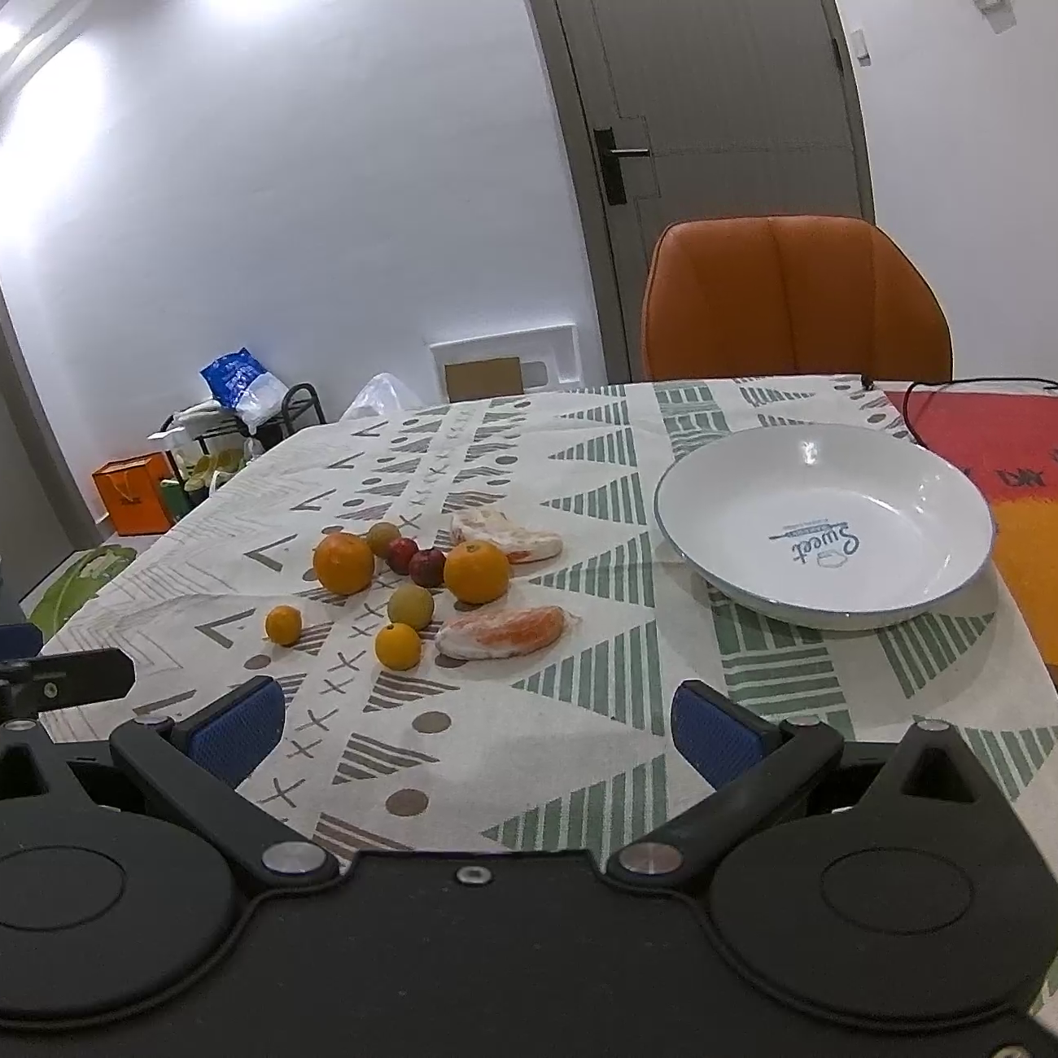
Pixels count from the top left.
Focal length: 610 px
To bring the white plate at (820,526) to the horizontal middle of the image, push it to the left.
If the robot picked up the white plate at (820,526), it would carry it to the yellow-green fruit at (408,604) by moving it to the left in the frame.
Horizontal move in the image needed to bring the big orange at (341,560) to the white plate at (820,526): right.
